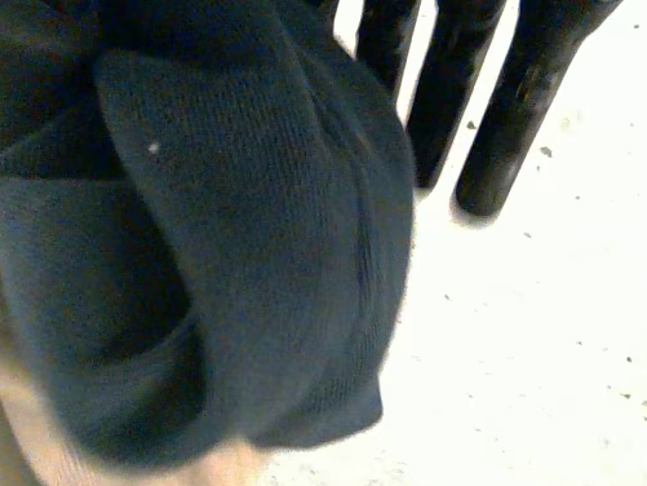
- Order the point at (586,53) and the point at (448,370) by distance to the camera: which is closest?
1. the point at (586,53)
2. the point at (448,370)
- 1. the point at (586,53)
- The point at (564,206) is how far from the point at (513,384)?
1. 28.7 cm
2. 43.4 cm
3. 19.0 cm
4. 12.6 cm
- 3. 19.0 cm
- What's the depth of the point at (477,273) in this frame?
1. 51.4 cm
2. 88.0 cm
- 1. 51.4 cm
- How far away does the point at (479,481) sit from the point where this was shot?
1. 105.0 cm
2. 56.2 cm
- 2. 56.2 cm
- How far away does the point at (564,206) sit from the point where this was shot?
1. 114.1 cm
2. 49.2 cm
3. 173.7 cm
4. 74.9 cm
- 2. 49.2 cm
